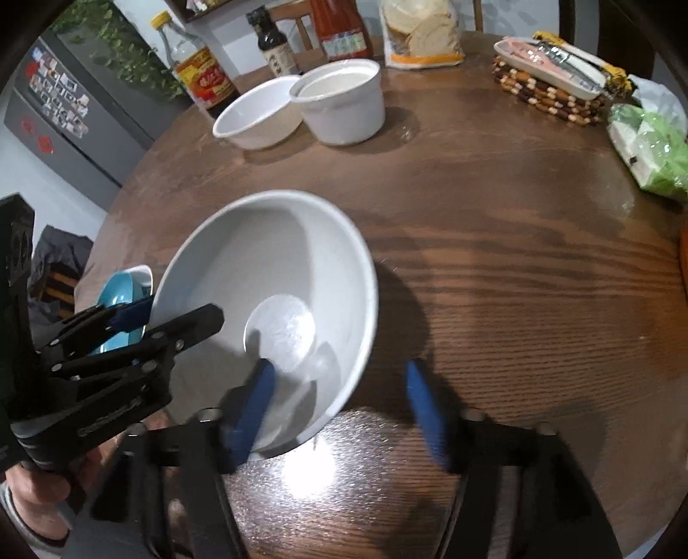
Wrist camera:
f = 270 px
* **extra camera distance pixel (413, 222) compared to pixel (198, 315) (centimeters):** 4.0
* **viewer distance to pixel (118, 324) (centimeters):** 12.8
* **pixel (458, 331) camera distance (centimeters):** 14.0
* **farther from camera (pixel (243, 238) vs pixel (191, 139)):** pixel (191, 139)
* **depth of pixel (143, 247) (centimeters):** 27.7
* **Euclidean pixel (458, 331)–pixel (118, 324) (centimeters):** 21.4
